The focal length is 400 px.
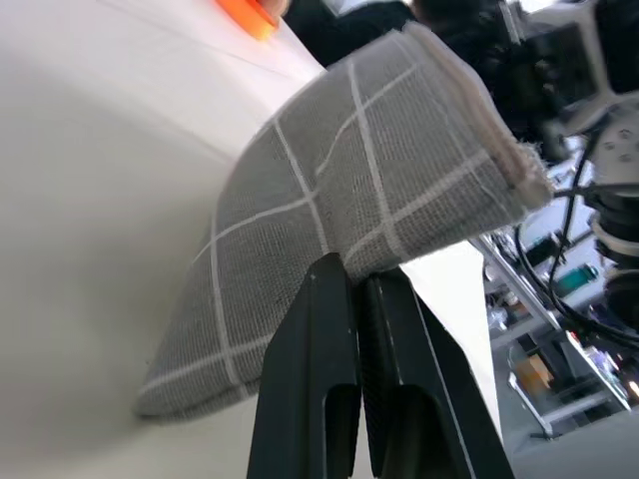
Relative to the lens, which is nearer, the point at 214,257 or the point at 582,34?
the point at 214,257

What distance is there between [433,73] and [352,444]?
0.289ft

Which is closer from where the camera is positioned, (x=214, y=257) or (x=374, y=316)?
(x=374, y=316)

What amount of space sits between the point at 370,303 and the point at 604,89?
7.47 inches

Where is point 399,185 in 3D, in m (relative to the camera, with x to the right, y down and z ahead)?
(0.018, -0.012, 0.083)

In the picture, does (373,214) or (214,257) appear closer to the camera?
(373,214)

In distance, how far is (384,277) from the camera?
7.4cm

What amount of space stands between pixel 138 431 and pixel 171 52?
31.5cm

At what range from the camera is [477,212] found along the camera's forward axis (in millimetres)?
74

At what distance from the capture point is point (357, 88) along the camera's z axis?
0.124m

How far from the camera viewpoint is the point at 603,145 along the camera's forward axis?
0.851ft

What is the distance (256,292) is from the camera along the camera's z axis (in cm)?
11.1

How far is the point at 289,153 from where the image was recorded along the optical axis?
0.451 ft

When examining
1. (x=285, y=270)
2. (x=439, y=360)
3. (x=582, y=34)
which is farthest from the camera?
(x=582, y=34)

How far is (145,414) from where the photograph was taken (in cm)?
12.1

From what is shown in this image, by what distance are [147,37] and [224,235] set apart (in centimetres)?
27.0

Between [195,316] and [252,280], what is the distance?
2.0 centimetres

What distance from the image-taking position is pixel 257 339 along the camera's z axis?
0.337 ft

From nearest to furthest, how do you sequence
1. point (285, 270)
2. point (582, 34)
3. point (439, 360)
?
1. point (439, 360)
2. point (285, 270)
3. point (582, 34)

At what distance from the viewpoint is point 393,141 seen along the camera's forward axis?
0.093 metres

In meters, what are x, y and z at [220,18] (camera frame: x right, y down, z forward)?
(-0.124, -0.294, 0.516)

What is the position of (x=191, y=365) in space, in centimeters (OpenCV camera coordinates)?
(-3.4, 3.5, 10.8)

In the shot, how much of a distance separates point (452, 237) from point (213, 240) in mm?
86
